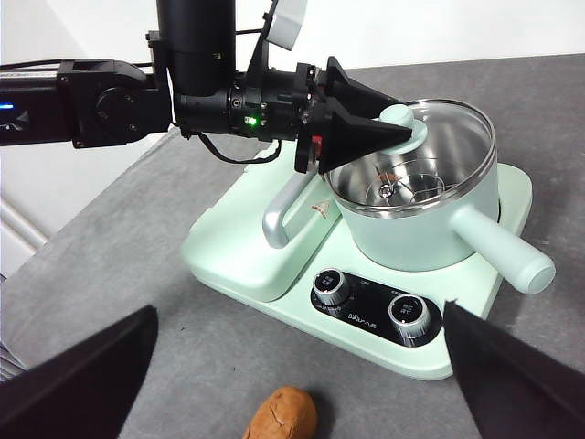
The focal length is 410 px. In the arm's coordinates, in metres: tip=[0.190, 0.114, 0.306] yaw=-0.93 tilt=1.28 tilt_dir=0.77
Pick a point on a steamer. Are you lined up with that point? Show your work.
Steamer: pixel (420, 229)
Going straight down, the gripper lands: below the picture
Offset right in the picture: about 0.043 m
Offset up in the picture: about 0.192 m
Picture right, in the arm's axes = (cos(yaw), sin(yaw)) = (cos(-0.93), sin(-0.93)) = (0.598, -0.802)
Picture up, in the arm's axes = (-sin(yaw), cos(yaw)) = (0.802, 0.598)
Move = offset right * picture right + offset up * picture up = 0.043 * (0.598, -0.802) + 0.192 * (0.802, 0.598) = (0.180, 0.080) m
Target = tip + move = (0.190, 0.114) + (0.180, 0.080) = (0.370, 0.194) m
Distance to move = sqrt(0.180^2 + 0.080^2) = 0.197 m
Lined up (within 0.02 m)? 0.197 >= 0.02, so no
